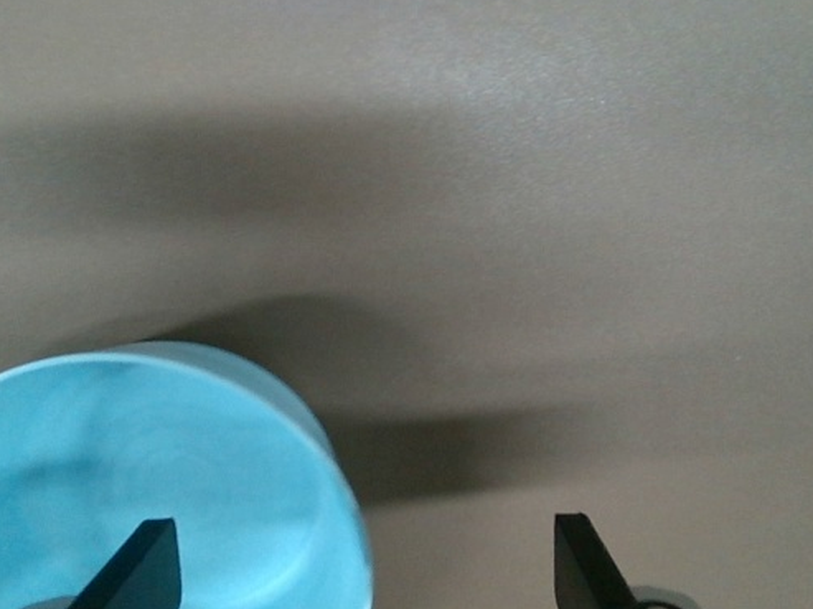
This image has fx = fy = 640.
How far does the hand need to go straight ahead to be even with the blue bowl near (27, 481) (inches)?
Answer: I'd say 1.2 in.
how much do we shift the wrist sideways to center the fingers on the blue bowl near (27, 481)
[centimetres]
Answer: Roughly 10.5 cm left.
